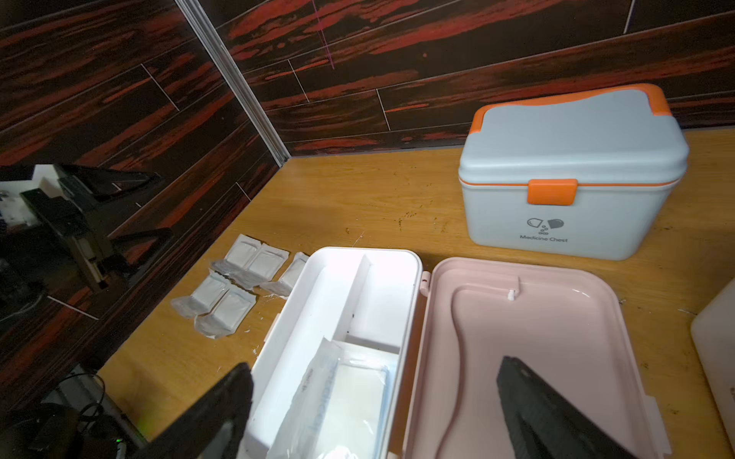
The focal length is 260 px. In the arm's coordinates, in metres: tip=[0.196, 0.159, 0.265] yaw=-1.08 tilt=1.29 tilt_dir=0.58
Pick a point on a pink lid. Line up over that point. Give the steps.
Pink lid: at (560, 326)
Going straight down, the gripper lands at: (438, 449)
Gap right in the image ≈ 0.121 m
Gap up in the image ≈ 0.078 m
Image right, in the arm's axes = (cos(yaw), sin(yaw)) = (cos(-1.08), sin(-1.08)) = (0.471, -0.882)
Image up, in the arm's axes = (-sin(yaw), cos(yaw)) = (0.882, 0.471)
Move = gap right × image right + gap up × image up = 0.121 × (0.471, -0.882) + 0.078 × (0.882, 0.471) = (0.126, -0.070) m
Target = tip + move = (0.196, 0.159) + (0.126, -0.070) = (0.322, 0.089) m
Length of the move = √(0.126² + (-0.070)²) = 0.144 m
Lined up before moving (within 0.02 m)? 0.144 ≥ 0.02, so no
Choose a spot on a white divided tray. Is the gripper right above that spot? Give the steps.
White divided tray: at (353, 297)
Going straight down, the gripper lands at: (438, 449)
Gap right in the image ≈ -0.073 m
Gap up in the image ≈ 0.129 m
Image right, in the arm's axes = (cos(yaw), sin(yaw)) = (cos(-1.08), sin(-1.08)) = (0.471, -0.882)
Image up, in the arm's axes = (-sin(yaw), cos(yaw)) = (0.882, 0.471)
Move = gap right × image right + gap up × image up = -0.073 × (0.471, -0.882) + 0.129 × (0.882, 0.471) = (0.079, 0.125) m
Target = tip + move = (0.196, 0.159) + (0.079, 0.125) = (0.275, 0.284) m
Length of the move = √(0.079² + 0.125²) = 0.148 m
Lined up (within 0.02 m)? 0.148 ≥ 0.02, so no
